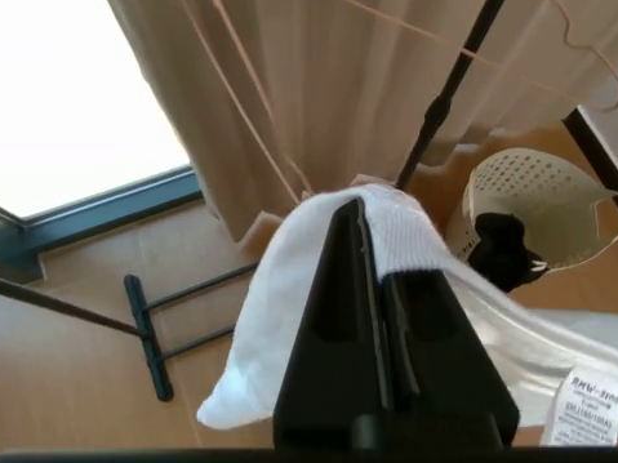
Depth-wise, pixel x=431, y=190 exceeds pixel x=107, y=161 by 0.9 feet.
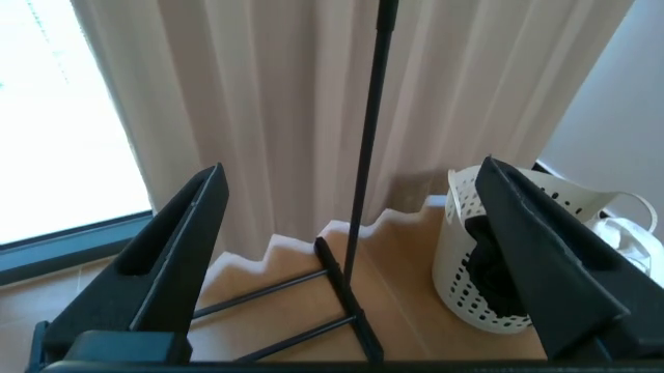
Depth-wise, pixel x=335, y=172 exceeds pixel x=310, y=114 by 0.7 feet.
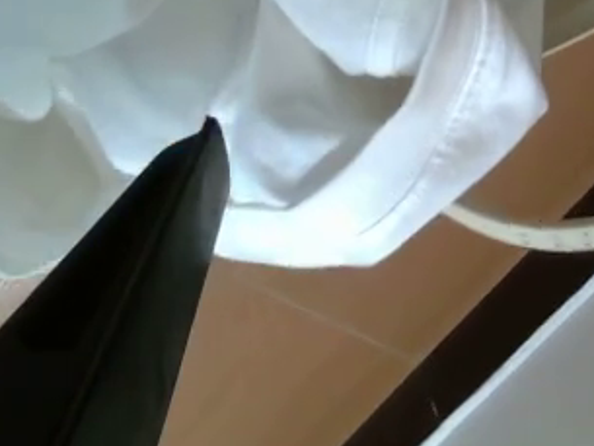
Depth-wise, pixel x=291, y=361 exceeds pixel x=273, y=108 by 1.9 feet.
